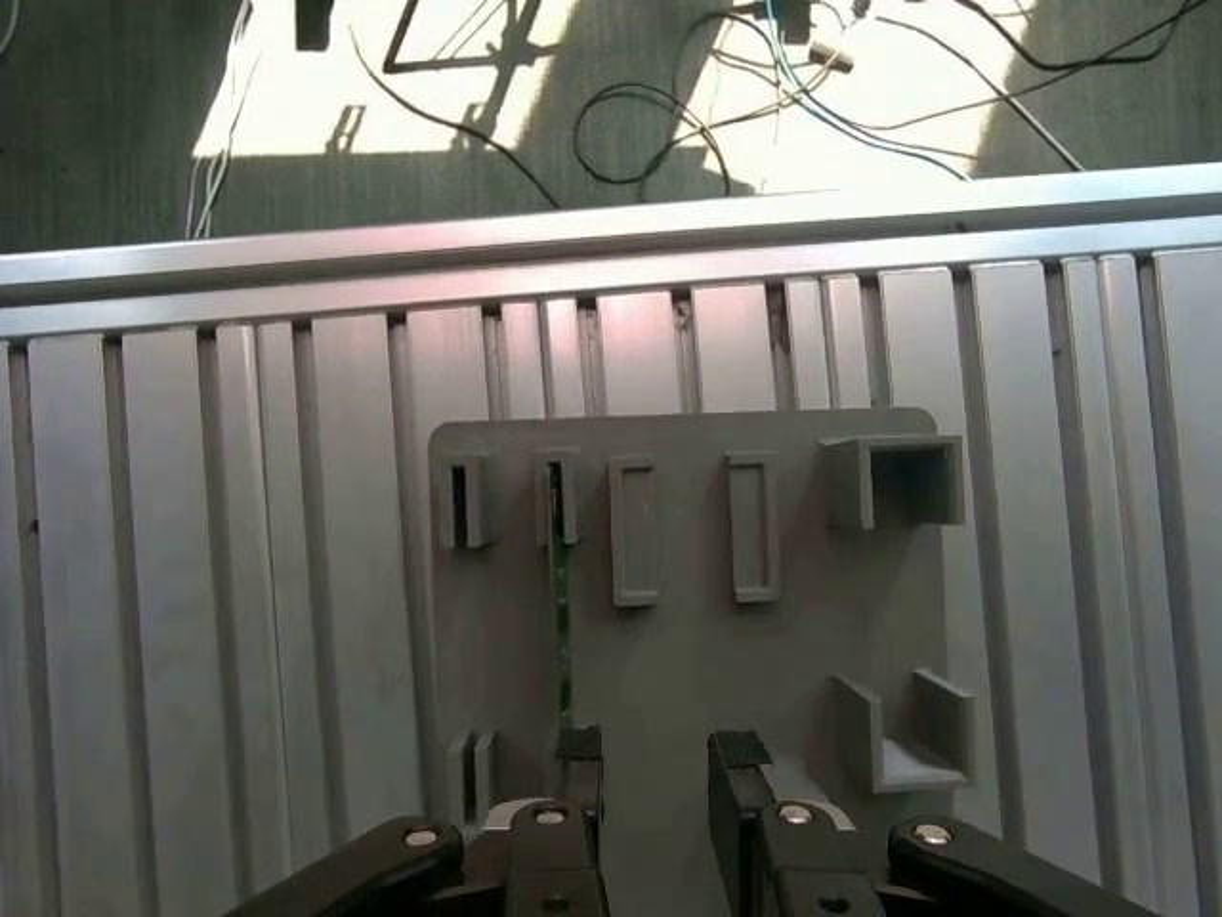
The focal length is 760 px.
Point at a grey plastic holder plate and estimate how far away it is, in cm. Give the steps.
Position in the image: (728, 597)
Endpoints: (434, 662), (944, 662)
Apparent size = 944 - 434 = 510 px
Physical size ≈ 20.6 cm
Depth = focal length * physical size / apparent size = 760 * 20.6 / 510 = 30.7 cm
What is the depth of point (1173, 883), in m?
0.31
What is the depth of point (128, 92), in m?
1.17
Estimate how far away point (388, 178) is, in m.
1.17
